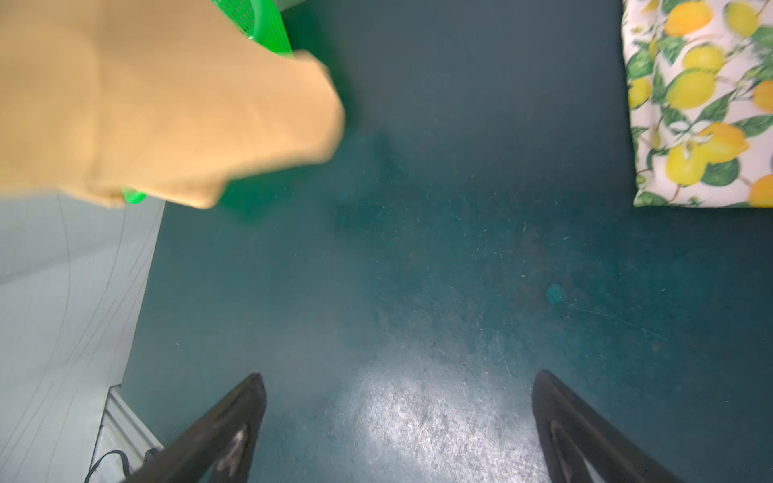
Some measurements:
Q: To put the green basket at (264,21) where the lemon-print skirt at (696,47) is, should it go right or left in the photo?
A: Right.
Q: Can you tell me whether the gripper should move up or down in the image to get closer to the green basket at (264,21)?
A: Up.
Q: is the green basket at (264,21) farther from the camera than the lemon-print skirt at (696,47) or closer? one word please
A: Farther.
